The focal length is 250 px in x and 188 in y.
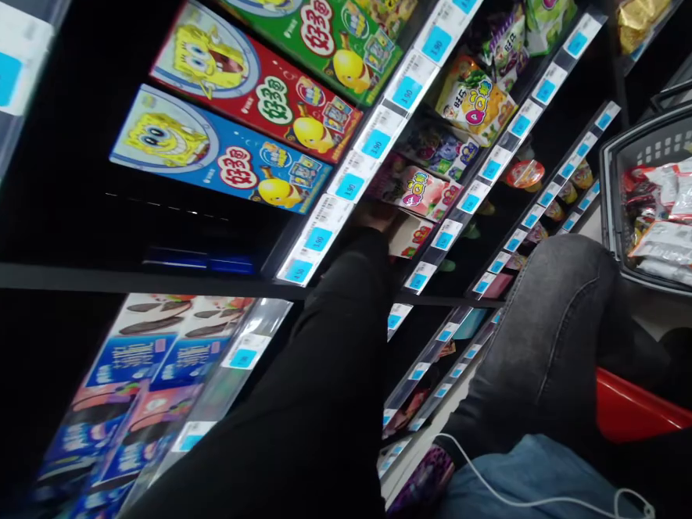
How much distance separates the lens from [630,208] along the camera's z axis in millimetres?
385

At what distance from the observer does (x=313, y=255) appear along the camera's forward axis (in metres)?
0.41

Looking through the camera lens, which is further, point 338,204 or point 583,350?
point 338,204

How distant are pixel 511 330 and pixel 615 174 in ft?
1.60

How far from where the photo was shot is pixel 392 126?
0.33m

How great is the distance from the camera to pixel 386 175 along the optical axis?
1.587 ft

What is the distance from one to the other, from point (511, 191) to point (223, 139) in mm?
560

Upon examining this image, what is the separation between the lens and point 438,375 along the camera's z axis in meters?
0.91

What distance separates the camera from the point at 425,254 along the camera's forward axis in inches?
19.80

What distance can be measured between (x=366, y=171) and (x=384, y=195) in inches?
5.55

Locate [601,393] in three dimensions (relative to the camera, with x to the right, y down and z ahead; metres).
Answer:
(0.337, 0.261, 0.240)

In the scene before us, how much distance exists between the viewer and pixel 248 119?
12.85 inches

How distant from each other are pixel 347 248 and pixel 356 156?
0.19 meters

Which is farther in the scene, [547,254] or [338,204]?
[338,204]

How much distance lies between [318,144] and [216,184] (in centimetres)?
12.1

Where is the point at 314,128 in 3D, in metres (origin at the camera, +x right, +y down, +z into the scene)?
(-0.030, -0.198, 0.341)

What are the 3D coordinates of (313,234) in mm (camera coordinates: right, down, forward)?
(-39, -45, 406)

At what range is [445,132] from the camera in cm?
44.9

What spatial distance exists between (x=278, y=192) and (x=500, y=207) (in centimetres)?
51.9

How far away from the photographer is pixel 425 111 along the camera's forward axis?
445 millimetres
